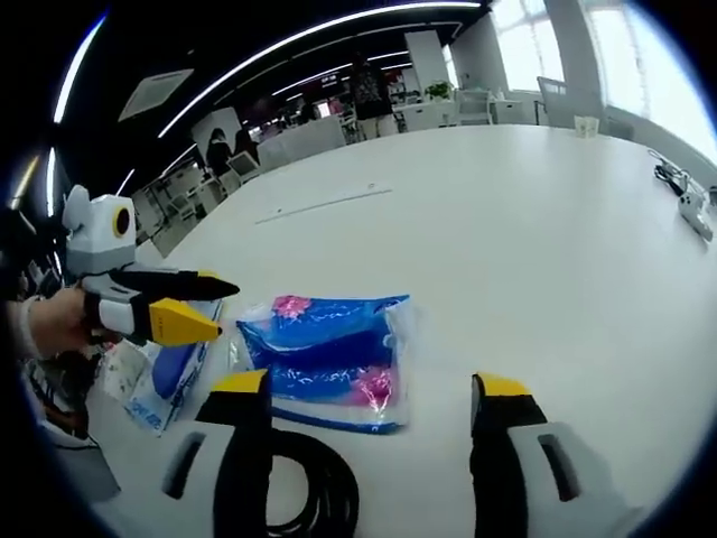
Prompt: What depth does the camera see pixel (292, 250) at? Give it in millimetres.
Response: 311mm.

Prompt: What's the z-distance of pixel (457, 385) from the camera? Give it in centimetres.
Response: 12.9cm.

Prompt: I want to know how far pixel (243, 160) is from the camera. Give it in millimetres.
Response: 2405mm.

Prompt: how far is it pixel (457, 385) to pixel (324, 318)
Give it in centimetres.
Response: 11.5cm.

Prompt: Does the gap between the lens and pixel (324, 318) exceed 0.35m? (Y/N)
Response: N.

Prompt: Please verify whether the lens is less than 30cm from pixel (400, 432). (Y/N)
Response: Y.

